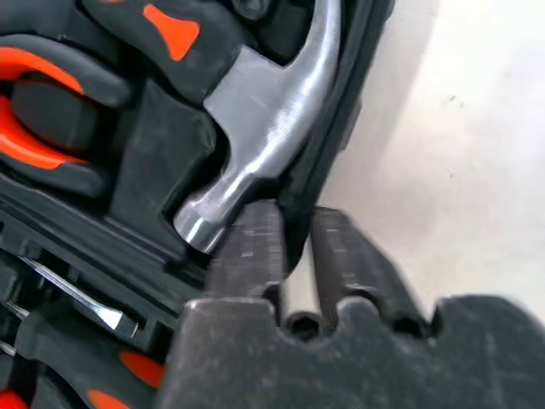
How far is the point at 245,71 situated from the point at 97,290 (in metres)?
0.10

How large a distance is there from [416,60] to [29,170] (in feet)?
0.51

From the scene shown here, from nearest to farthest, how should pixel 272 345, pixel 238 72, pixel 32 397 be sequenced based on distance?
pixel 272 345 < pixel 238 72 < pixel 32 397

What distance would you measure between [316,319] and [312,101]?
0.06 meters

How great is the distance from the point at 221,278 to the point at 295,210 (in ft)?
0.15

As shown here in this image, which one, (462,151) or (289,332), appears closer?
(289,332)

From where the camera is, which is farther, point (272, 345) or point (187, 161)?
point (187, 161)

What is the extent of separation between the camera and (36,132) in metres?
0.13

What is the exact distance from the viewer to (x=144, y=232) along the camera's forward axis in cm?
12.1

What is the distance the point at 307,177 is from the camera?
0.341 feet

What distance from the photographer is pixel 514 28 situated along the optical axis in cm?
11.4

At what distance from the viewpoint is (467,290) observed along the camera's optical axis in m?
0.13

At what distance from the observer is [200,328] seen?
0.185ft

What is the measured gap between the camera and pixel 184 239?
11.6 cm

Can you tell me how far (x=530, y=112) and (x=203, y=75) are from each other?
0.11 metres

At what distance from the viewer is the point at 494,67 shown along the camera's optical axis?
117 mm

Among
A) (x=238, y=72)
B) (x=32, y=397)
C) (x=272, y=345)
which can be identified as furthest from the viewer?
(x=32, y=397)

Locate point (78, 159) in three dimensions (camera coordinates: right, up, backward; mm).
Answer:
(-74, 17, -130)

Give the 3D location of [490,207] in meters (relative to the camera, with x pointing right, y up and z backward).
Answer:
(0.081, -0.002, -0.122)

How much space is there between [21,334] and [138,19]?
0.12 meters

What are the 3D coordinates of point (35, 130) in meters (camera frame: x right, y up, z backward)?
(-0.093, 0.028, -0.132)

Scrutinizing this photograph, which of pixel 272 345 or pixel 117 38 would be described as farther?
pixel 117 38

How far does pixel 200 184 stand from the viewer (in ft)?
0.38
